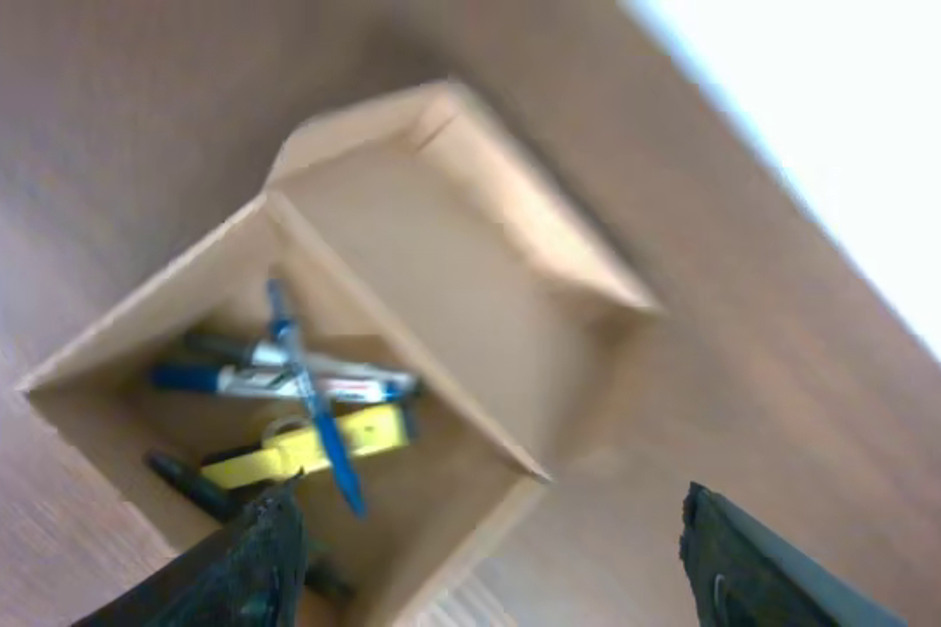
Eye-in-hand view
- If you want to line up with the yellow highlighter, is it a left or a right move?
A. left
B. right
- A
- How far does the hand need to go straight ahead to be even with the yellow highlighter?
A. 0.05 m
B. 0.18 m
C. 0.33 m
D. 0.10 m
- B
